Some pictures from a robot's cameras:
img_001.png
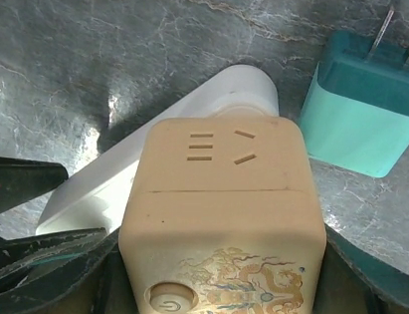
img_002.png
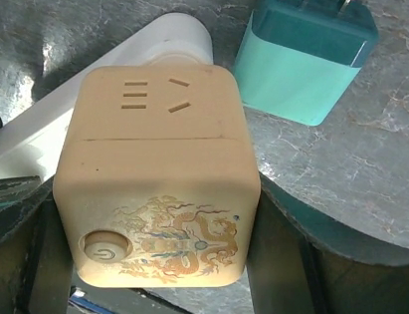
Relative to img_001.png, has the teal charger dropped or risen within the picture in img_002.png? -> Risen
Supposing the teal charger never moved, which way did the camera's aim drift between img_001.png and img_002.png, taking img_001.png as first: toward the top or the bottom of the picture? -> The bottom
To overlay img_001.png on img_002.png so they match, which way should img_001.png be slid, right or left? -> Left
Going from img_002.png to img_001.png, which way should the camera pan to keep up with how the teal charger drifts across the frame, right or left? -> Right
